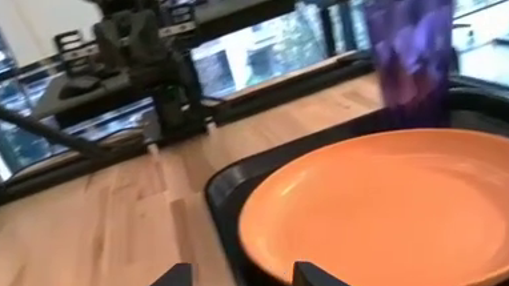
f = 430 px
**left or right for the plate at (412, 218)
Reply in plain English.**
In this image, the plate at (412, 218) sits on the gripper's right.

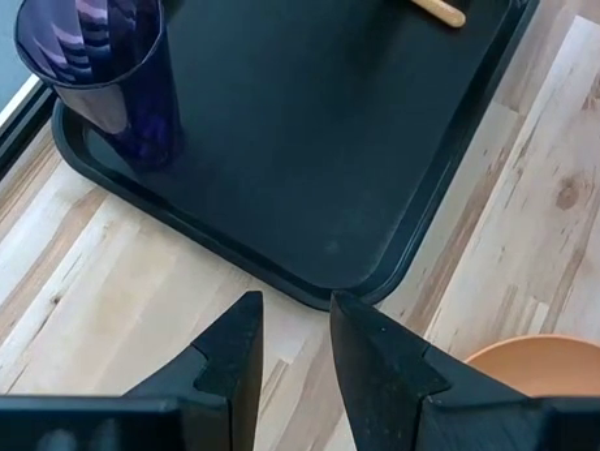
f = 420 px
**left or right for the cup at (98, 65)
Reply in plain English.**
In this image, the cup at (98, 65) sits on the gripper's left.

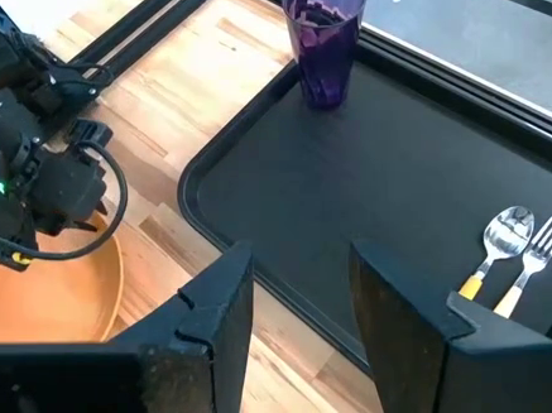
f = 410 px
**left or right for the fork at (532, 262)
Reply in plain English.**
In this image, the fork at (532, 262) sits on the gripper's right.

